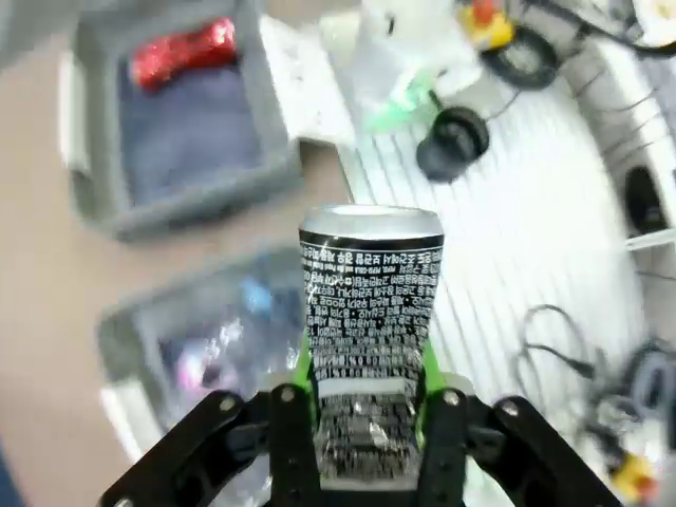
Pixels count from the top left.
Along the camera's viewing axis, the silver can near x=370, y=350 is 0.118 m out.
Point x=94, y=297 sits 0.369 m from the camera.
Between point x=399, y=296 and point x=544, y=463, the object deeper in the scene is point x=399, y=296.
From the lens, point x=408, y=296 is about 0.113 m away.
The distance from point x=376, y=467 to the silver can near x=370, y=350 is 0.044 m.
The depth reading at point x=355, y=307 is 0.115 m.
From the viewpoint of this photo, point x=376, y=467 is 0.120 m away.
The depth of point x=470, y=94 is 0.499 m.
